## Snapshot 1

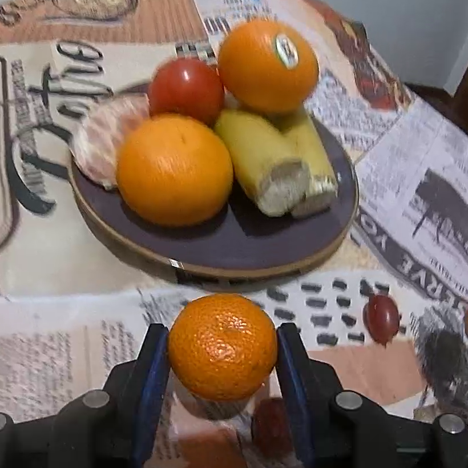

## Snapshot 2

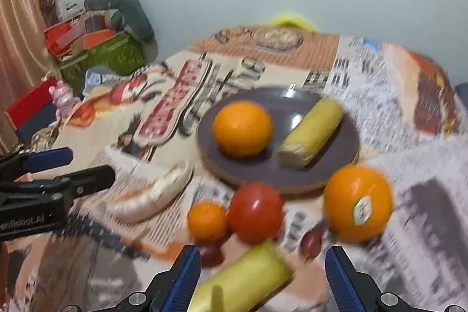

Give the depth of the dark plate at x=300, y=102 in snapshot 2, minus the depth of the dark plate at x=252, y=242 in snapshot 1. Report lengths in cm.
12.2 centimetres
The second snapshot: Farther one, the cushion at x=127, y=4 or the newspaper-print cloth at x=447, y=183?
the cushion
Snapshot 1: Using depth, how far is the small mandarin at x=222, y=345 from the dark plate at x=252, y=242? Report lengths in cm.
10.4 centimetres
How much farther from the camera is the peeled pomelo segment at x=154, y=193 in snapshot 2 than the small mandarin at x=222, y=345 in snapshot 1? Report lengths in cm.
12.1 centimetres
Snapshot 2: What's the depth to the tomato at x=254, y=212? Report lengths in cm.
18.9 centimetres
